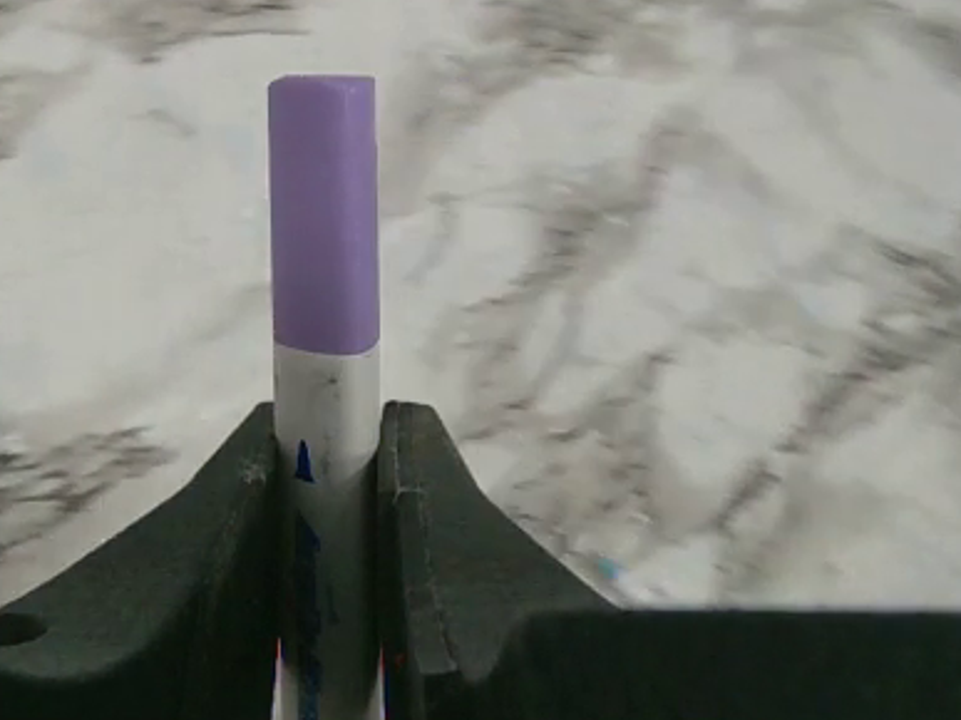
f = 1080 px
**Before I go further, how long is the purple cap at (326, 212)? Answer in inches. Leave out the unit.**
1.2

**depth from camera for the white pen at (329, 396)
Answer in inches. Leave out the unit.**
4.7

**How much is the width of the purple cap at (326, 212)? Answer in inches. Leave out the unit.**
0.5

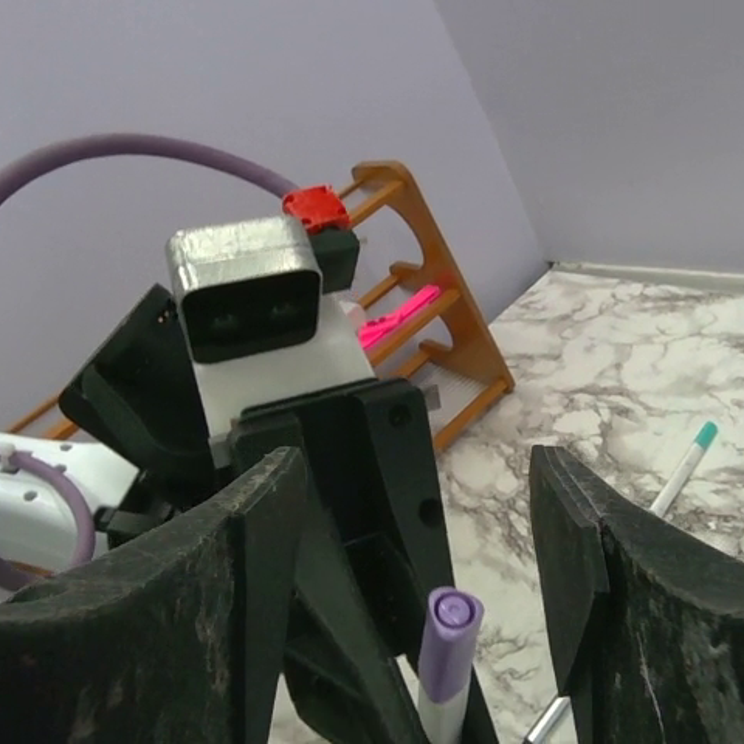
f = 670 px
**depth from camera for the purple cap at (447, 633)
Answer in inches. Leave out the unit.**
5.5

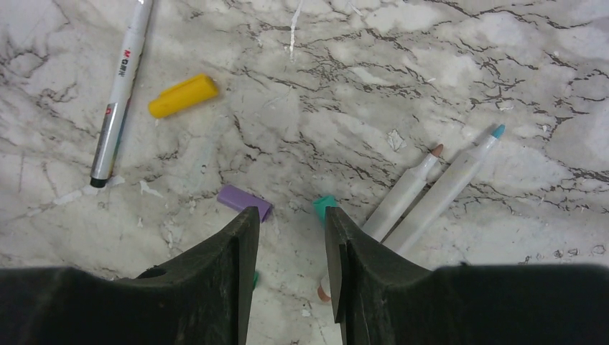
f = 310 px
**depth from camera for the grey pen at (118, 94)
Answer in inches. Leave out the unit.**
7.1

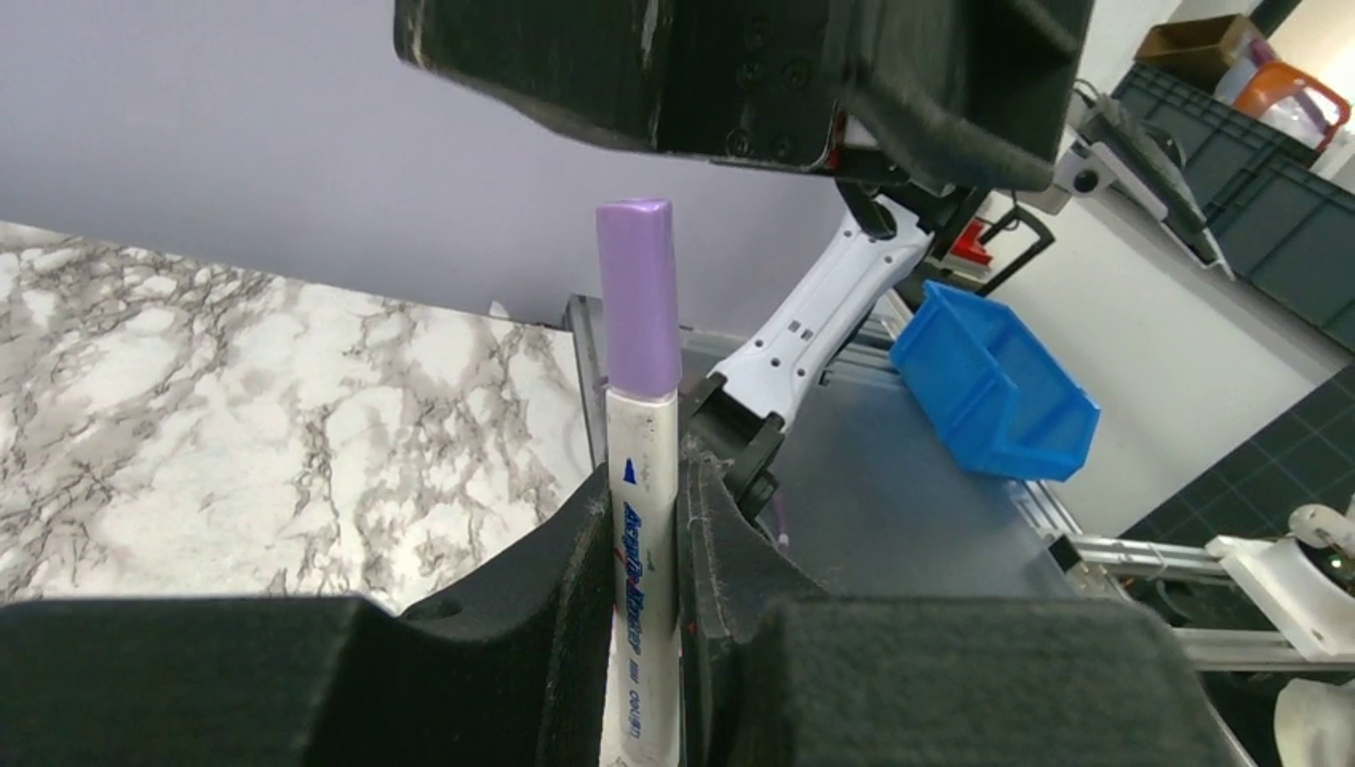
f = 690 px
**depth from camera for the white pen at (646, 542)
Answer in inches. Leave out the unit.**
4.7

